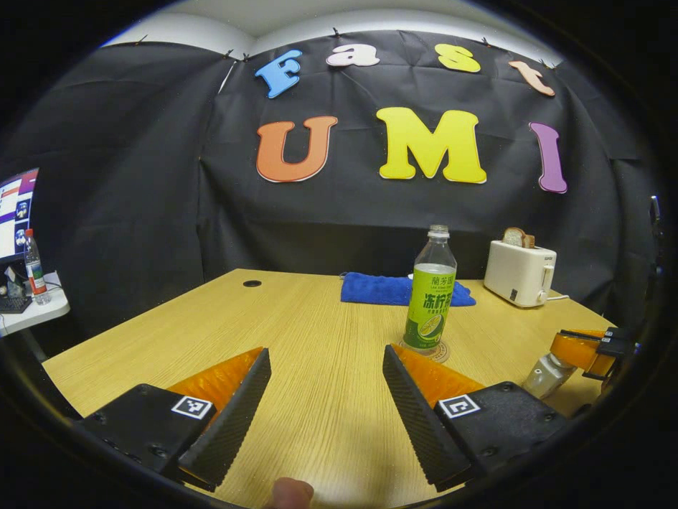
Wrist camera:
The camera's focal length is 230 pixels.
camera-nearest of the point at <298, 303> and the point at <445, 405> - The point at <445, 405>.
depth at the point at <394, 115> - 572 millimeters.
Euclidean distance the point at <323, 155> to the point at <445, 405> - 715 millimeters.
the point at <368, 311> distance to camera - 435 millimeters.
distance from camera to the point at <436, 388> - 89 millimeters.
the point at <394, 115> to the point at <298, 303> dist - 676 millimeters.
